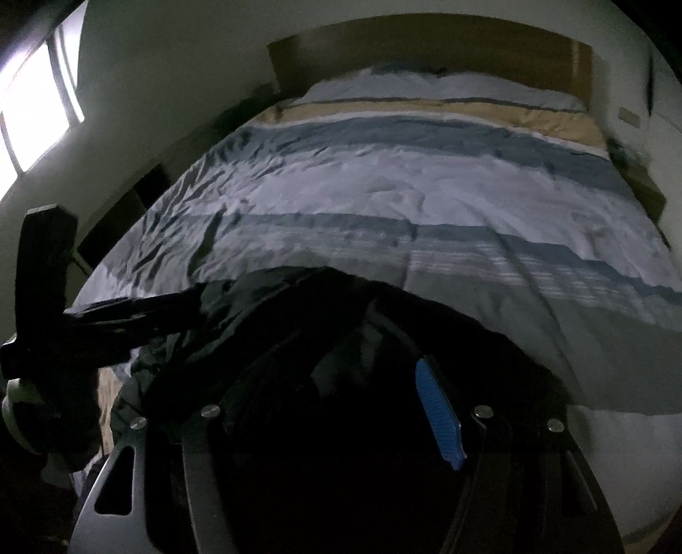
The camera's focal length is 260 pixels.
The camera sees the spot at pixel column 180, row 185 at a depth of 77.9 cm.
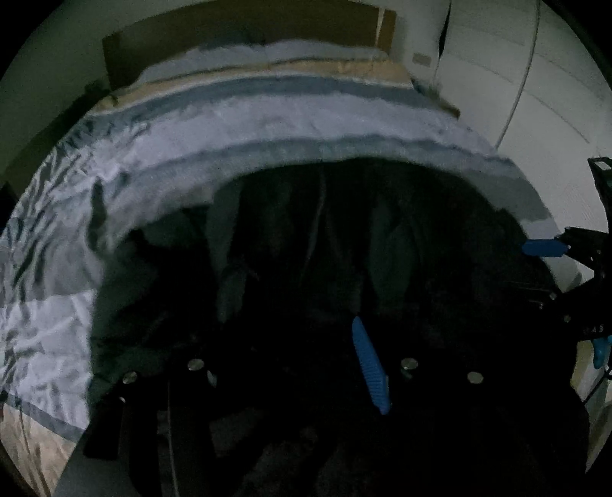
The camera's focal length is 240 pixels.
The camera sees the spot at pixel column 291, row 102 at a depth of 54.1 cm.
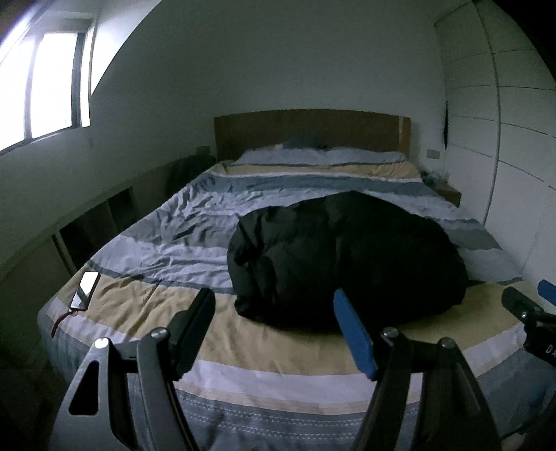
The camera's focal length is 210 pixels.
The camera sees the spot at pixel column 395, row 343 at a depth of 6.9 cm.
